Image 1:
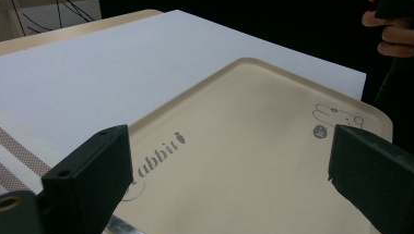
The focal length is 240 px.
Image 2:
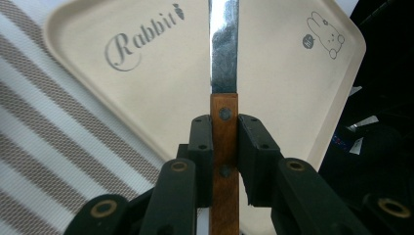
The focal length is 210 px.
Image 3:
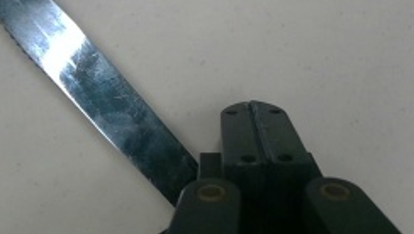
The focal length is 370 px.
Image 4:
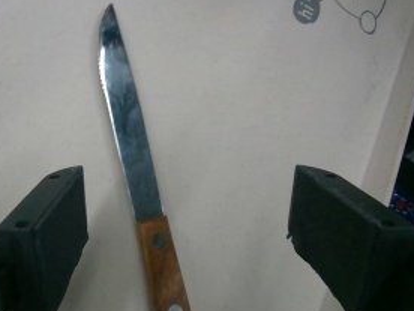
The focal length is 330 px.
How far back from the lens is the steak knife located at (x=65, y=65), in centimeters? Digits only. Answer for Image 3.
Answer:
10.8
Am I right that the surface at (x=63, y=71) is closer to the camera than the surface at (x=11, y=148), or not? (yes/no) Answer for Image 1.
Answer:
no
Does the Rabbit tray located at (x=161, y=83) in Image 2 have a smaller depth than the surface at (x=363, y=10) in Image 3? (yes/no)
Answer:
no
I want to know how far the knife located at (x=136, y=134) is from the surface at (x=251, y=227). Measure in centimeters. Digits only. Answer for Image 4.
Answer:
7.1
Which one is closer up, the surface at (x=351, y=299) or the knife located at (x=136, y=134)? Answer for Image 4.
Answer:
surface at (x=351, y=299)
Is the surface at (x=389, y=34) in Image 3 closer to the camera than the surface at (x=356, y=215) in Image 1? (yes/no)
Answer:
yes
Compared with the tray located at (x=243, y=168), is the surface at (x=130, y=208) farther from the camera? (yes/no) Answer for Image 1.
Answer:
no
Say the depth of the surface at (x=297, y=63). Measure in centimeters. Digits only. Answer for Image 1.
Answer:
50.0
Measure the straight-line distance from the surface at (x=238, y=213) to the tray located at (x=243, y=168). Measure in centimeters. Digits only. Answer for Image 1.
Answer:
5.5
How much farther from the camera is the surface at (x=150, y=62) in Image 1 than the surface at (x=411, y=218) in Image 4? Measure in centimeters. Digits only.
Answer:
17.8
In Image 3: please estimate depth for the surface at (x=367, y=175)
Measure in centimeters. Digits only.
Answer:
12.2
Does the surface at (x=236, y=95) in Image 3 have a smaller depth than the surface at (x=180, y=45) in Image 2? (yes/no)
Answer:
yes
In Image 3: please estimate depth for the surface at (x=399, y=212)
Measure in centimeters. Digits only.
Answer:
12.3
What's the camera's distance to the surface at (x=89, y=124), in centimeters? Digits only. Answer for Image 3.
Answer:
10.7
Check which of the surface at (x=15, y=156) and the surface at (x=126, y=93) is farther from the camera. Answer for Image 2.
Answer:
surface at (x=126, y=93)
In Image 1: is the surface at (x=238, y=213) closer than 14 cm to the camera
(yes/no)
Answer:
no
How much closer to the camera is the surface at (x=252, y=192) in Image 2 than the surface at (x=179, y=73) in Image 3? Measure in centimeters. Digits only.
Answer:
4.1
